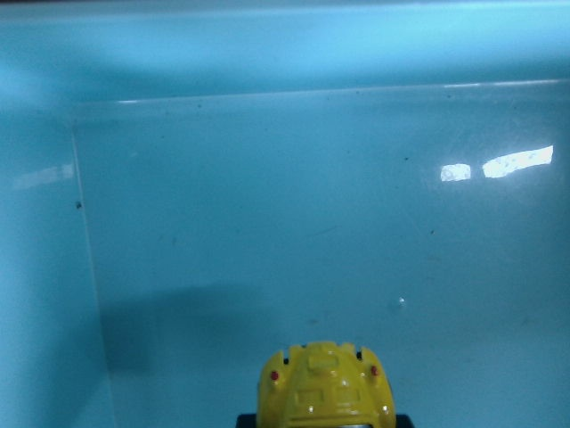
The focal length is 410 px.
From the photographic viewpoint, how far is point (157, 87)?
177 mm

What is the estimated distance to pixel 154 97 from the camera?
18.4cm

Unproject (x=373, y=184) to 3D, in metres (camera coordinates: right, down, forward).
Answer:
(0.042, -0.014, 0.200)

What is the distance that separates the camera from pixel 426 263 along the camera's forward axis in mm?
209

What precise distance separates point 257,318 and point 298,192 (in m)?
0.07

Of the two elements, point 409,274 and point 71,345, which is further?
point 409,274

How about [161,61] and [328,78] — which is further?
[328,78]

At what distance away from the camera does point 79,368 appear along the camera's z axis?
185 mm

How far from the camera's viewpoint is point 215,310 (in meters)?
0.20

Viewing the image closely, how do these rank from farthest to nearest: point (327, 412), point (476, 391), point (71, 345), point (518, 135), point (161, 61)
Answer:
point (476, 391) > point (518, 135) > point (71, 345) > point (161, 61) > point (327, 412)

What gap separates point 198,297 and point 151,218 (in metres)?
0.04

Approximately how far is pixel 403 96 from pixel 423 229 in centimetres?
6.6

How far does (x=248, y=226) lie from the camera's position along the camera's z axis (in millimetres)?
198

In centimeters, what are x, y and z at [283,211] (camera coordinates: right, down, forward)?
(-0.1, 0.0, 19.9)

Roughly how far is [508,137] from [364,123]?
72mm

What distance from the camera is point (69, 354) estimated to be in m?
0.18

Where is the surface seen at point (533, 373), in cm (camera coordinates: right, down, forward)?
(13.5, 8.8, 22.4)

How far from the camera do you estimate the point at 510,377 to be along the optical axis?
223mm

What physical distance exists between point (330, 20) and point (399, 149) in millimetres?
90

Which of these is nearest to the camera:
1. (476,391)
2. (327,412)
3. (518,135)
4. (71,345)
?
(327,412)

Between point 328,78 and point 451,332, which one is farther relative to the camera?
point 451,332

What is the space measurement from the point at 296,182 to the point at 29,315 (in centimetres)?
12.3

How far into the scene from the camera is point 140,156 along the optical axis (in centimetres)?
18.9
